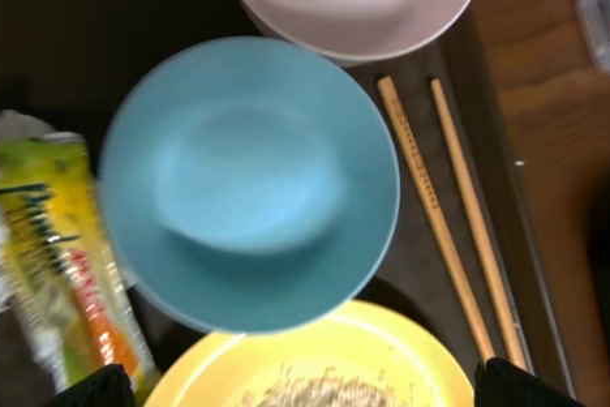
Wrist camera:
Operator: Which way do we move the yellow-green packet near (54,262) to line it up with the gripper, right or left in the photo?
Robot: right
Operator: In image terms, is the needed movement of the light blue bowl near (249,184) to the left or to the right to align it with the gripper?
Robot: right
Operator: When the light blue bowl near (249,184) is moved to the yellow-green packet near (54,262), is the motion up or down in the image?
Robot: down
